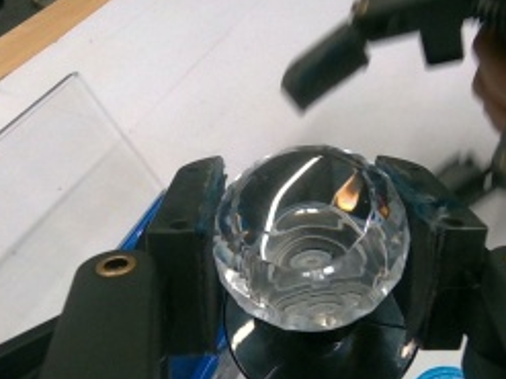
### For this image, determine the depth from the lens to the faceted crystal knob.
The faceted crystal knob sits about 97 mm away.

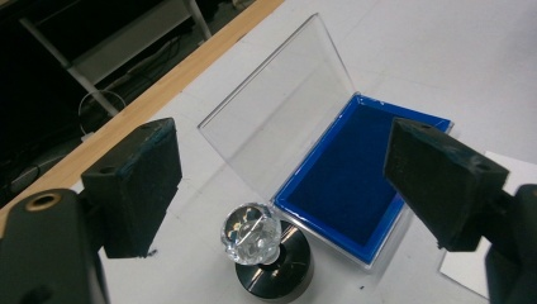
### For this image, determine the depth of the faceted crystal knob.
The faceted crystal knob sits about 147 mm away.

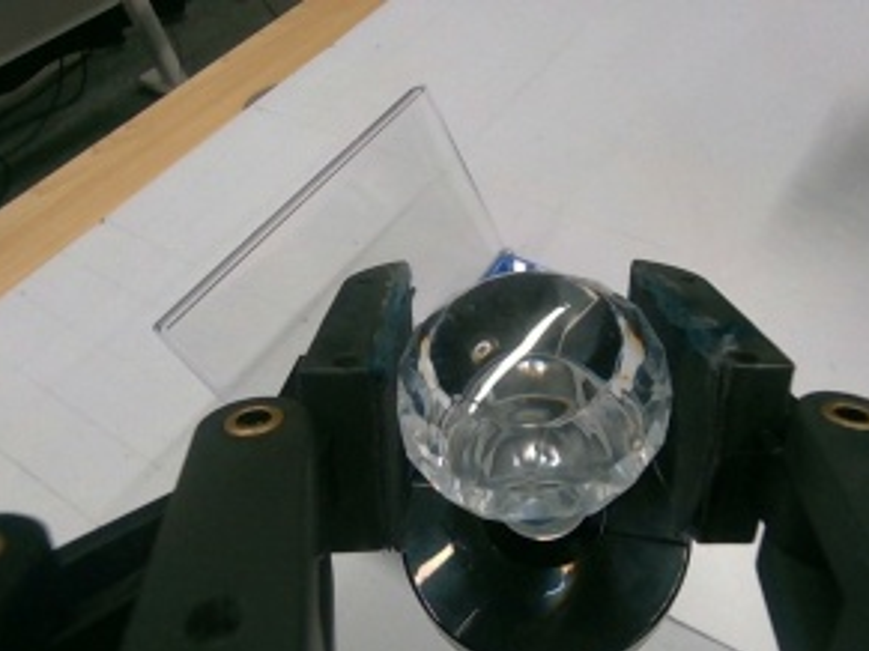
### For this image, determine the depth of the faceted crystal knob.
The faceted crystal knob sits about 97 mm away.

